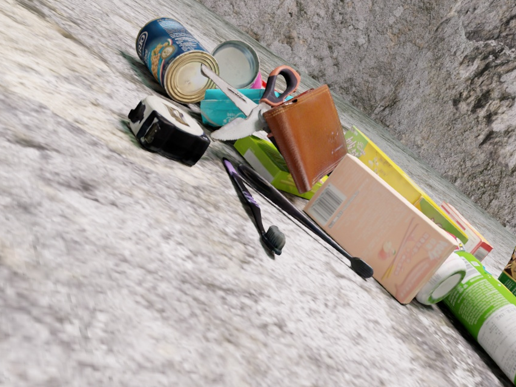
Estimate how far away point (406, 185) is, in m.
0.841
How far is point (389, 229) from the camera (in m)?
0.596
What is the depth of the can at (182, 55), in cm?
72.2
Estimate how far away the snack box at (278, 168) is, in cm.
71.4
